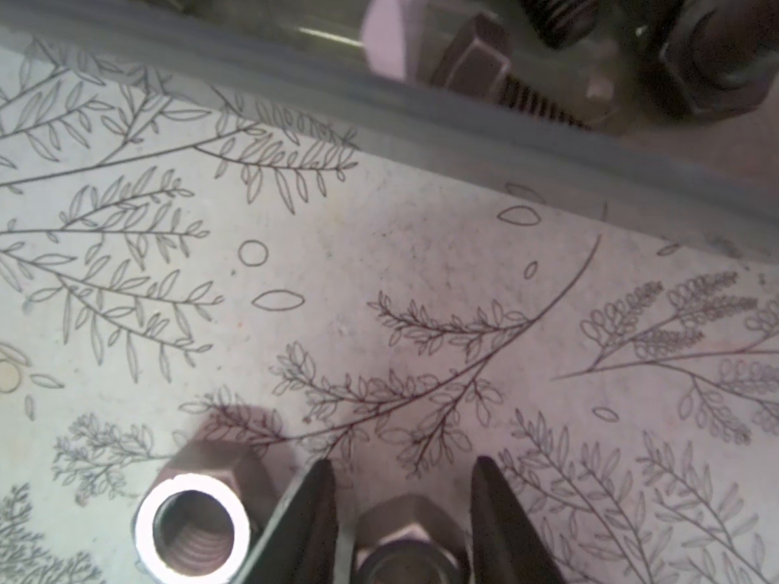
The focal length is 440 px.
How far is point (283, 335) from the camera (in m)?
0.099
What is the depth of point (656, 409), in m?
0.098
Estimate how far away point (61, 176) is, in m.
0.100
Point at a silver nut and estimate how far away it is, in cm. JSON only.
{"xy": [202, 514], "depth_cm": 9.5}
